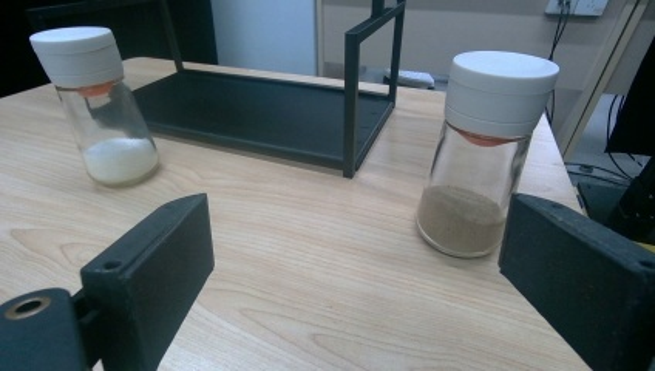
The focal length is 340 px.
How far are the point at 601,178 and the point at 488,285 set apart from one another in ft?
5.294

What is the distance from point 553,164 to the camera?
1.270 feet

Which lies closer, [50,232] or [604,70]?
[50,232]

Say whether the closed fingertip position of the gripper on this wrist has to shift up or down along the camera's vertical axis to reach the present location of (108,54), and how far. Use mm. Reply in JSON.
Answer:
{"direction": "up", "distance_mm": 119}

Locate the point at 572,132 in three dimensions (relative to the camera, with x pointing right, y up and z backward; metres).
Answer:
(1.078, 0.234, -1.466)

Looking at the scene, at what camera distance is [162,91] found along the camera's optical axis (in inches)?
21.49

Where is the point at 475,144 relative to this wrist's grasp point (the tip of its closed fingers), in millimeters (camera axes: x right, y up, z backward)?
(87, 33, -104)

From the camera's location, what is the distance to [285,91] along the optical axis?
541 mm

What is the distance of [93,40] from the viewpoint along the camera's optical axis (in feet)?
0.889

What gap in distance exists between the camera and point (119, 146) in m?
0.321

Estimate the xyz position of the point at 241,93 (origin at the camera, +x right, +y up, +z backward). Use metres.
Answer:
(-0.136, 0.147, -0.538)

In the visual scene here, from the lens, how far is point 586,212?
1252mm

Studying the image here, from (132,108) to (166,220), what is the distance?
1.002 feet

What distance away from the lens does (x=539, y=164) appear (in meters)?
0.388

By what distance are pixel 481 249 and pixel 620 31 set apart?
1458 mm

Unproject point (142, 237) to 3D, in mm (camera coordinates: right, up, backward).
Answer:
(-37, -10, -67)

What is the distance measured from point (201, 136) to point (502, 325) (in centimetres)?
37.0

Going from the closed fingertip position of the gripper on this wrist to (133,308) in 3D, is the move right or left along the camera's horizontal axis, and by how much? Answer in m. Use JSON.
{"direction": "left", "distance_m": 0.043}

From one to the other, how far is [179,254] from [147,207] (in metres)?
0.271

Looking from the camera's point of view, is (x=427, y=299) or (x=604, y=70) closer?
(x=427, y=299)

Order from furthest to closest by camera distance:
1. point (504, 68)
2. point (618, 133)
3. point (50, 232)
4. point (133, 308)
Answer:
point (618, 133) → point (50, 232) → point (504, 68) → point (133, 308)

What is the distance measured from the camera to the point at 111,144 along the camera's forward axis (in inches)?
12.46

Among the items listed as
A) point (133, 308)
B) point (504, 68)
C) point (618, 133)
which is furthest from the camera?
point (618, 133)

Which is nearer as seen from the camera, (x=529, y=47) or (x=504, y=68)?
(x=504, y=68)

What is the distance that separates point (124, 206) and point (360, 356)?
249 mm

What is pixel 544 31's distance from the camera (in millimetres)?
1280

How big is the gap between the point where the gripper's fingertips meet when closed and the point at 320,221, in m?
0.191
